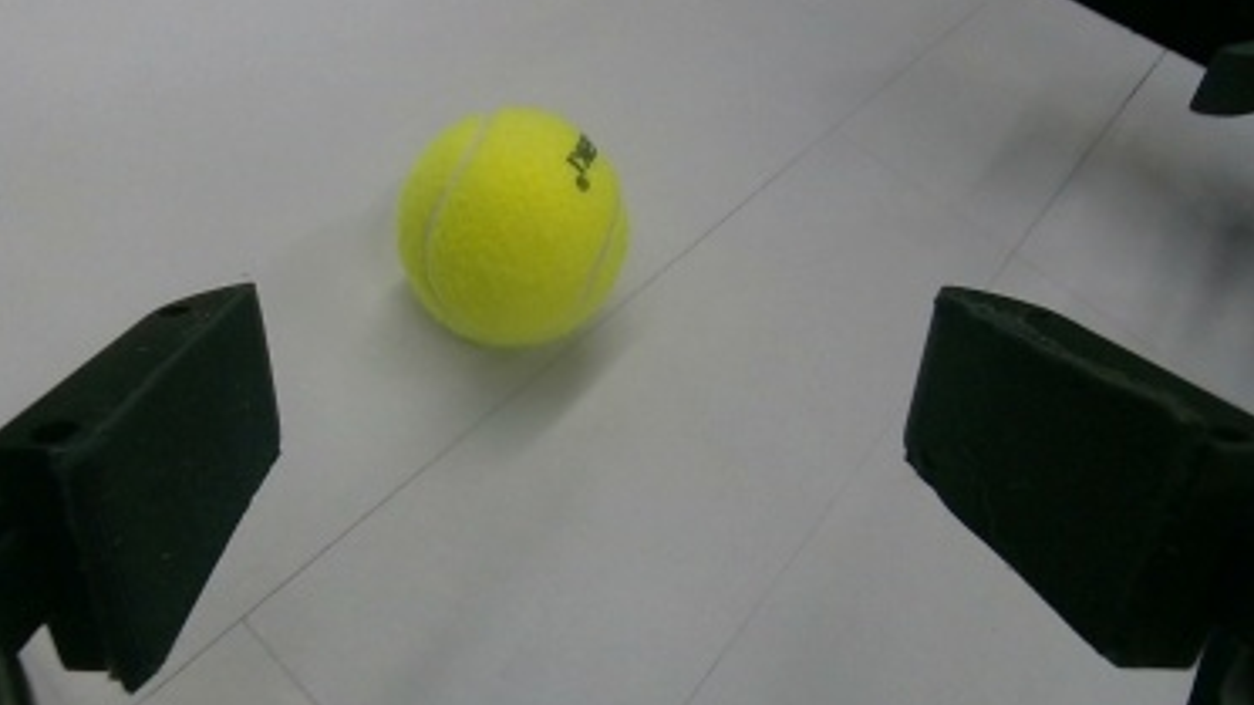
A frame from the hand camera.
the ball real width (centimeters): 6
